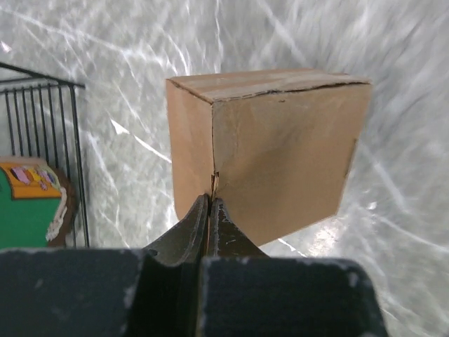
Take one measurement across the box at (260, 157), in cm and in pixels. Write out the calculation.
Physical span ≈ 12.0 cm
Opposite edges: (172, 164), (353, 151)
Apparent span = √((353 − 172)² + (164 − 151)²) = 181 px
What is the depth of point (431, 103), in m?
0.256
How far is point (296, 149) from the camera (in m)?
0.156
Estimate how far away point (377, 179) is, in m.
0.273
